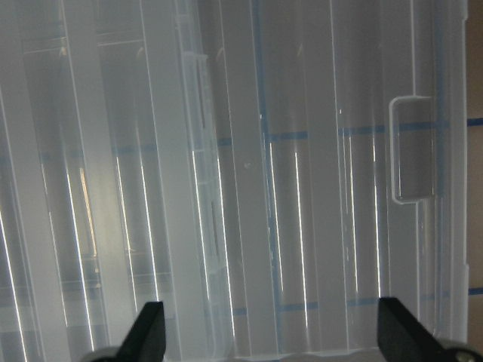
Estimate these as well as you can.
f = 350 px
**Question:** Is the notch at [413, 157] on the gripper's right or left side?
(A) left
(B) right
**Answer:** B

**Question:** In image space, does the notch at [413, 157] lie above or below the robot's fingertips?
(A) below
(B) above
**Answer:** B

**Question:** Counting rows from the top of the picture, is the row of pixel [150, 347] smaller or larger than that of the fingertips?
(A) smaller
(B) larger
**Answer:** B

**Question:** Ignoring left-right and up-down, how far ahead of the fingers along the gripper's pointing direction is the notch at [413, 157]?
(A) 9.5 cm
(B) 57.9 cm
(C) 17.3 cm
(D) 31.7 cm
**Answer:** D

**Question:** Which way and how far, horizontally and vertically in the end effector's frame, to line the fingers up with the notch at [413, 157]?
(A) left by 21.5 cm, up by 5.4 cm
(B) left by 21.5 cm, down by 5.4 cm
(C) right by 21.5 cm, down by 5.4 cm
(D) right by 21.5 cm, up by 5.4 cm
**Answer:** D

